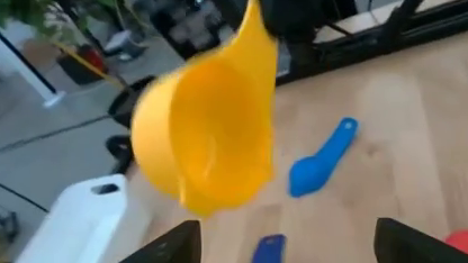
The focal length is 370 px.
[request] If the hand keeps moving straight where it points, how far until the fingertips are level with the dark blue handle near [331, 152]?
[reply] 367 mm.
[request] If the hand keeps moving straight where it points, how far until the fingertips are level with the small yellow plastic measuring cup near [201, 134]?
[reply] 70 mm.
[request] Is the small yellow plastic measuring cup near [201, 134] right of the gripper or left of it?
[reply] Left.
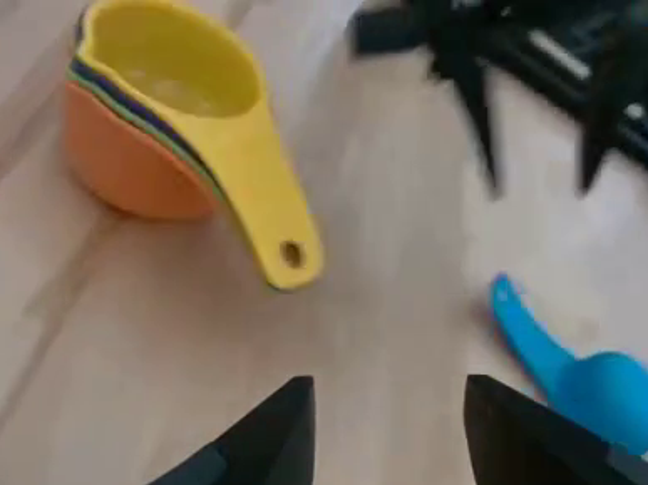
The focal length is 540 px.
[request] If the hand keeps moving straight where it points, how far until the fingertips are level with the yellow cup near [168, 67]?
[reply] 161 mm.
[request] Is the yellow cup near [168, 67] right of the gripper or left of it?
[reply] Left.
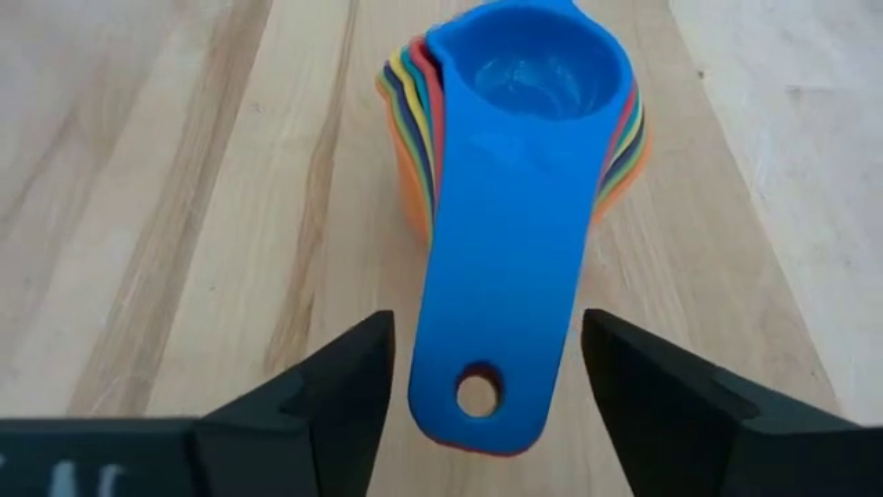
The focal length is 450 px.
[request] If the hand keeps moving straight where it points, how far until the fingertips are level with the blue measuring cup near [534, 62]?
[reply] 46 mm.
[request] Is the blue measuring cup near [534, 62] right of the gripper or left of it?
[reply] Right.
